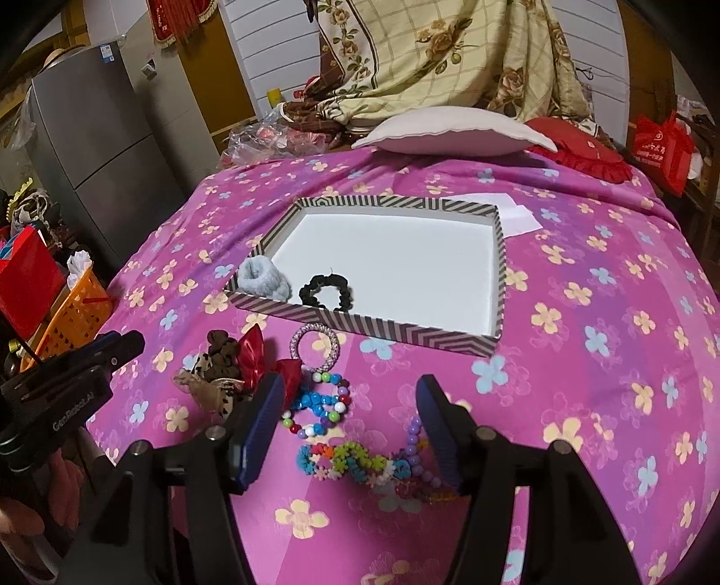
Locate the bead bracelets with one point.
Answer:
(322, 407)

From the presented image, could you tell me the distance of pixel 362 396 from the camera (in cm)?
24.8

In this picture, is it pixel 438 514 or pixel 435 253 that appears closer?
pixel 438 514

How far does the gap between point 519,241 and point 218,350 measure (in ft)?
1.370

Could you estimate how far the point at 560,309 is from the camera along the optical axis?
0.815 feet

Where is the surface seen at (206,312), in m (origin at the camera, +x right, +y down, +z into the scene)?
(-0.209, 0.008, 0.371)

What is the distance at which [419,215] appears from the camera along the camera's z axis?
0.398 meters

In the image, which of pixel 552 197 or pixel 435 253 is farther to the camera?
pixel 552 197

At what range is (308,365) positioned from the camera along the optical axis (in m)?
0.283

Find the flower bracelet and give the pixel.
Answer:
(347, 464)

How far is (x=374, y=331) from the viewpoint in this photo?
0.275m

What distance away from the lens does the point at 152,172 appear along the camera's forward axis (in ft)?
3.488

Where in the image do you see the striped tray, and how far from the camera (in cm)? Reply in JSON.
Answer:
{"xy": [360, 322], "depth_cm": 26.9}

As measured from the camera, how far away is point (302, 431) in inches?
9.05

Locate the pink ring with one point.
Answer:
[315,344]

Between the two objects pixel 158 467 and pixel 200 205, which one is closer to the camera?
pixel 158 467

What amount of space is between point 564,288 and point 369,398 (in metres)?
0.273

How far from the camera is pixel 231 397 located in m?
0.224

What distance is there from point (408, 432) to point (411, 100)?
94.8cm

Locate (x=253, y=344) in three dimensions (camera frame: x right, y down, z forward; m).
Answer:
(-0.098, 0.038, 0.273)

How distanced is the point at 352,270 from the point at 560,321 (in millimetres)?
268
